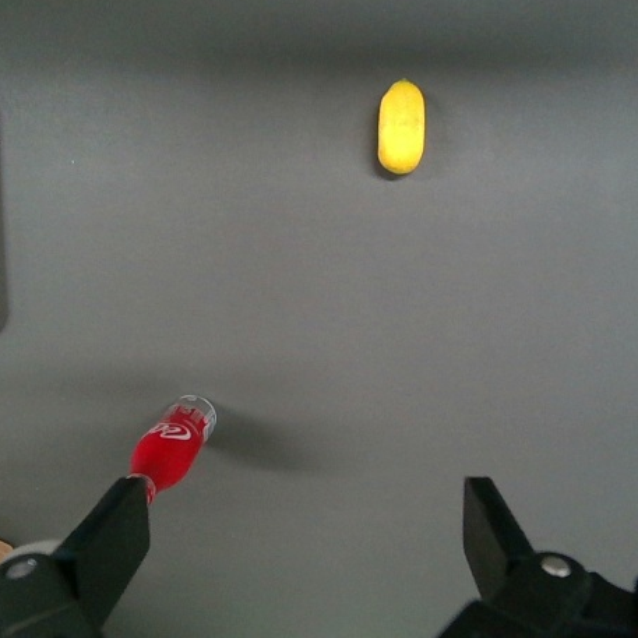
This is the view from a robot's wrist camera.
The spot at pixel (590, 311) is 0mm above the work surface.
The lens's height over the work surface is 577mm.
